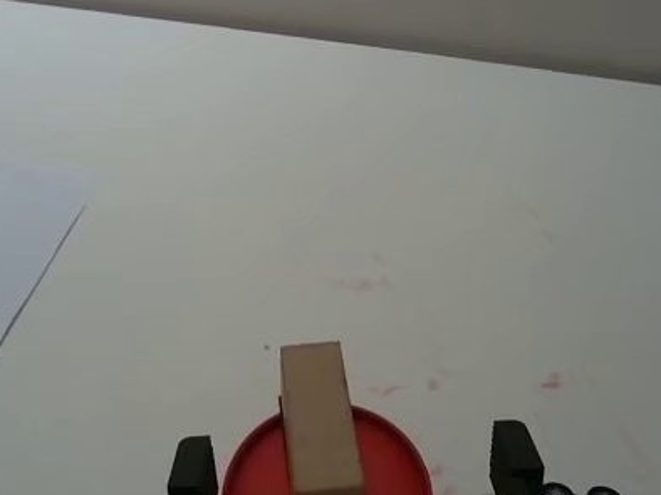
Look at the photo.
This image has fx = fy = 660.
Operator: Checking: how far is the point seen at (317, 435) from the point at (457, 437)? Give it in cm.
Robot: 6.9
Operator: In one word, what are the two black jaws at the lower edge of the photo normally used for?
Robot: Gripping
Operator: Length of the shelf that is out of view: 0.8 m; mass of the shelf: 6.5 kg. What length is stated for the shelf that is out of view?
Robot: 0.8 m
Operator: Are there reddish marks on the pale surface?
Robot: Yes, there are.
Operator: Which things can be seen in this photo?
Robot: A tan block, a round red object, black gripper jaws, a white sheet and a pale surface with reddish marks.
